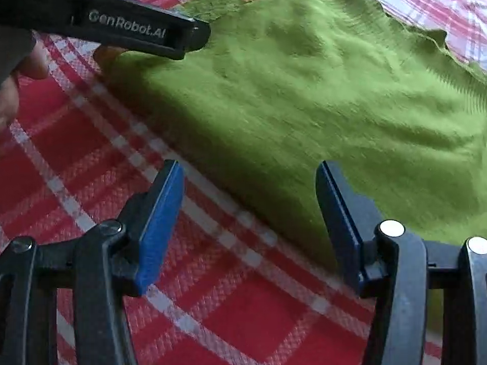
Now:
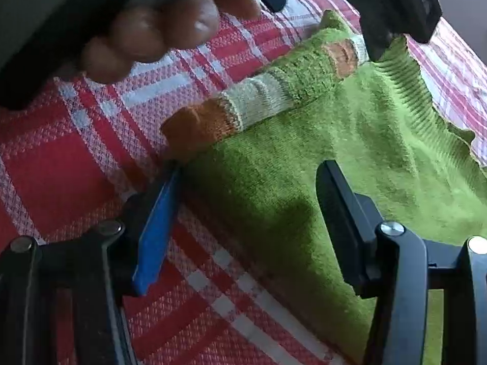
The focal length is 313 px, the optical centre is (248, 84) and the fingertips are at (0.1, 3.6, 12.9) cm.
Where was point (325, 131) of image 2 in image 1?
[218, 37]
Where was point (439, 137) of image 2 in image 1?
[394, 36]
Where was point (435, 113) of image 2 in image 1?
[390, 18]
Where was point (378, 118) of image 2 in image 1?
[293, 22]
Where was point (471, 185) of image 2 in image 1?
[444, 75]
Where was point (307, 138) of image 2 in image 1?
[206, 47]
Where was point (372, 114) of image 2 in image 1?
[286, 21]
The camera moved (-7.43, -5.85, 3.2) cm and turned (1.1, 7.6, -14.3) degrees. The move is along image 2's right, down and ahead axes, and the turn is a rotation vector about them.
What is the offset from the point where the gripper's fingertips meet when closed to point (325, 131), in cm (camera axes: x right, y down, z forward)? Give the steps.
In image 1: (218, 37)
Lens distortion: small
With the camera's turn undone = (218, 37) rotated by (-1.1, -7.6, 14.3) degrees = (188, 31)
Disparity in x = 188 - 325 = -137 px
Pixels from centre = 188 - 248 = -60 px
Depth = (focal length × move right - pixels from centre × move ahead) / disparity = (313 × (-7.43) - (-60) × 3.2) / (-137) = (-2325.59 - (-192)) / (-137) = -2133.59 / (-137) = 15.6 cm
Right of the camera ≈ 4.0 cm
Down from the camera ≈ 2.4 cm
From the fingertips = (right, down, depth) - fingertips = (4.0, 2.4, 15.6) - (0.1, 3.6, 12.9) = (3.9, -1.2, 2.7) cm
Would the fingertips close on that exact spot? no
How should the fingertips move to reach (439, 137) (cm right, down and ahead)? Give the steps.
In image 1: (394, 36)
Lens distortion: too large to triangulate
Depth by eye ≈ 24.2 cm
Right of the camera ≈ 17.3 cm
Down from the camera ≈ 4.8 cm
From the fingertips = (right, down, depth) - fingertips = (17.3, 4.8, 24.2) - (0.1, 3.6, 12.9) = (17.2, 1.2, 11.3) cm
Would the fingertips close on that exact spot? no
